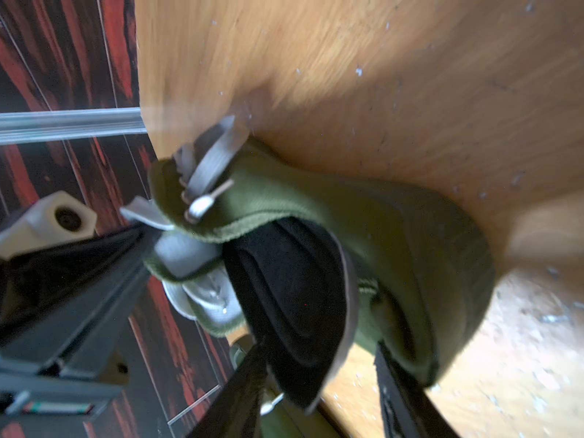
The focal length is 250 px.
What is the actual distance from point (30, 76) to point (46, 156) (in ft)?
0.52

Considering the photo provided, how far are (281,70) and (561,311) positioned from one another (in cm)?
17.3

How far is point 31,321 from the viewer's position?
0.12m

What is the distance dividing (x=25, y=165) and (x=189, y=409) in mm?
618

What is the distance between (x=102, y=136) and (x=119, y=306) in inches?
25.67

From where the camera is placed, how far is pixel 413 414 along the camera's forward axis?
5.9cm

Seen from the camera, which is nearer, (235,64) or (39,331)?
(39,331)

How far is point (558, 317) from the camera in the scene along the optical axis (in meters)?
0.08

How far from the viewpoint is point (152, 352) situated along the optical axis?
59.7 cm

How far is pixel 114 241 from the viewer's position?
5.55 inches

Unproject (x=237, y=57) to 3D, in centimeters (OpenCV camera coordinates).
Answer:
(-4.2, -11.8, 19.6)

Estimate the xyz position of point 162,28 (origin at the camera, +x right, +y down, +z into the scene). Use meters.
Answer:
(-0.159, -0.219, 0.316)

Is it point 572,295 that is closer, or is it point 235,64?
point 572,295

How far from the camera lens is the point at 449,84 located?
0.09 m

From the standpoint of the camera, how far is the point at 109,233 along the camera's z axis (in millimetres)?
141

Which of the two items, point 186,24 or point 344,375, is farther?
point 186,24

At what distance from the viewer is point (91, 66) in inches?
20.20
